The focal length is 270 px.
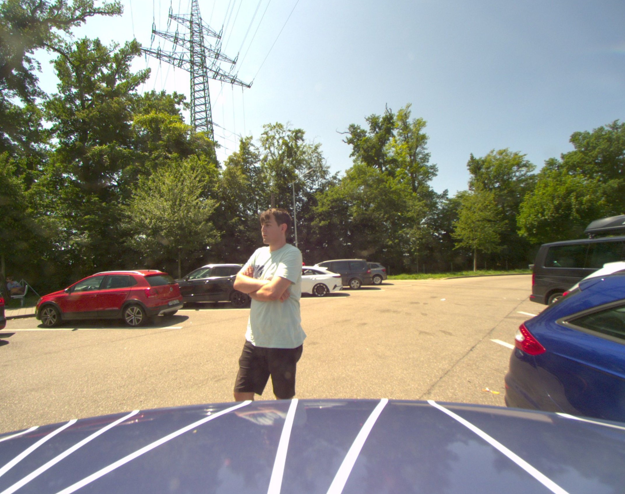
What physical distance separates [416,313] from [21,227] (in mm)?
16780

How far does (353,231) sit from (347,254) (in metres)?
4.23

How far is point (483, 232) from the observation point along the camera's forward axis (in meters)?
27.0

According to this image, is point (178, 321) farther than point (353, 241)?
No

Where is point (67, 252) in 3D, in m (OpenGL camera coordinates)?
(-18.51, -0.41, -18.81)

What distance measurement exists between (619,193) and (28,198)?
73296 millimetres

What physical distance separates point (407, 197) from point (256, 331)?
32.0 metres

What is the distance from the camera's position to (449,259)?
35532mm

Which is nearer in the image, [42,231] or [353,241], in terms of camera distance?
[42,231]

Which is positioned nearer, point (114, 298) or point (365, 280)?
point (114, 298)

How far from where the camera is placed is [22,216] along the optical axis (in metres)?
11.7

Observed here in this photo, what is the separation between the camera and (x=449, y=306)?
9.65 m

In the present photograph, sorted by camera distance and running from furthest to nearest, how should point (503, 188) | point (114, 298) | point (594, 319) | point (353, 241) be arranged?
point (503, 188)
point (353, 241)
point (114, 298)
point (594, 319)

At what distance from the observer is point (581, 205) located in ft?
83.4

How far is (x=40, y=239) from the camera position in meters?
11.8

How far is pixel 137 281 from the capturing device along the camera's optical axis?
21.9 feet

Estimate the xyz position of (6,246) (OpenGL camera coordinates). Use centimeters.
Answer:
(-1383, 1, -1111)

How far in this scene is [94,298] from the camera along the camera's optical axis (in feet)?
21.2

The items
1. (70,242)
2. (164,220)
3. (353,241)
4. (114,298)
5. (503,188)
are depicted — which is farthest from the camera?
(503,188)

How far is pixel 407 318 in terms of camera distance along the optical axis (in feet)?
25.5

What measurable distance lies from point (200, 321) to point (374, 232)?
25.7m

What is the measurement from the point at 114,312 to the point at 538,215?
33660 millimetres

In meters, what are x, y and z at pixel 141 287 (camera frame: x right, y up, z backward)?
(-4.49, -1.07, -6.62)
